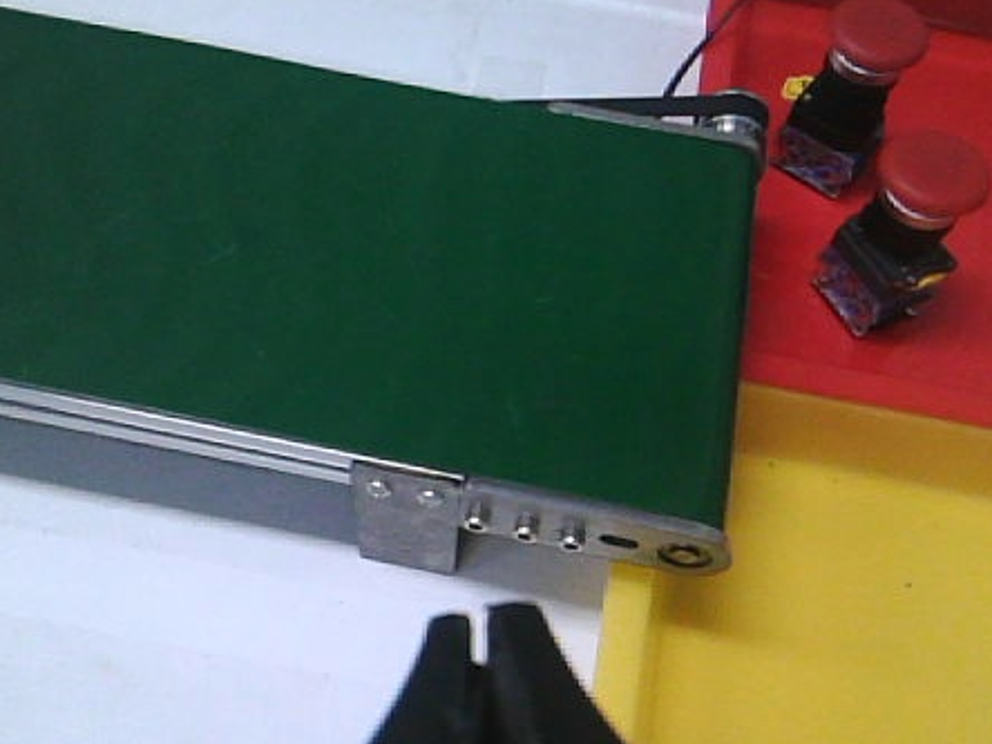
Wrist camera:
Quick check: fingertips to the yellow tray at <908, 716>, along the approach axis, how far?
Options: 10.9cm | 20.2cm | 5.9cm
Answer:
20.2cm
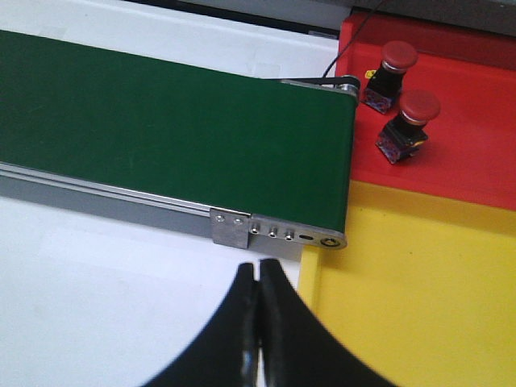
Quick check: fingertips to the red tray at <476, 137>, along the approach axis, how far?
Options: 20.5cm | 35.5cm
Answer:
35.5cm
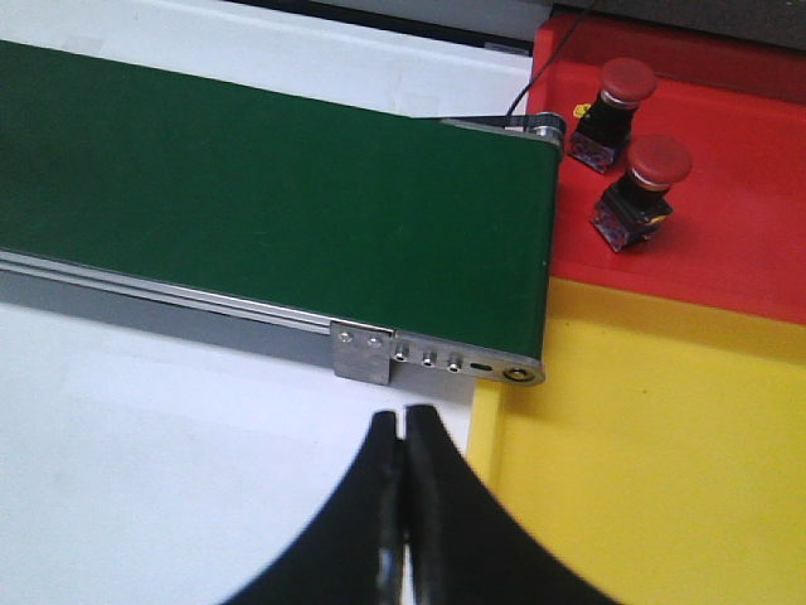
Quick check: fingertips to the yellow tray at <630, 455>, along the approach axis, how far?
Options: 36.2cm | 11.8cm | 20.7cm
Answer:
20.7cm
